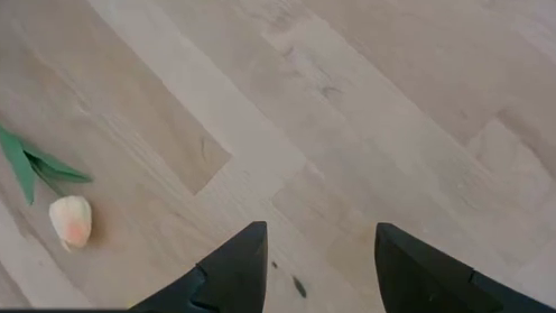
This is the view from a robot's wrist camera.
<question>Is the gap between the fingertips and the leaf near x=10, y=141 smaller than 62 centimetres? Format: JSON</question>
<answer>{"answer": true}</answer>
